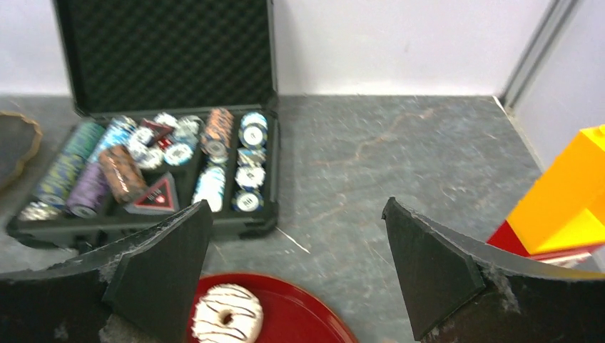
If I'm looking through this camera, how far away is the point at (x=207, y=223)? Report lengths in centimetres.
14 centimetres
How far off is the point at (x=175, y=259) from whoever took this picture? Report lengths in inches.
4 inches
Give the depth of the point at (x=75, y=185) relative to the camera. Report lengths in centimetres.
41 centimetres
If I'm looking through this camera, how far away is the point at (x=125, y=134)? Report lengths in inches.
18 inches
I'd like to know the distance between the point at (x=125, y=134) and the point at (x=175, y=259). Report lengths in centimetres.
42 centimetres
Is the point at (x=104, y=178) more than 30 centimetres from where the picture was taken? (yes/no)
yes
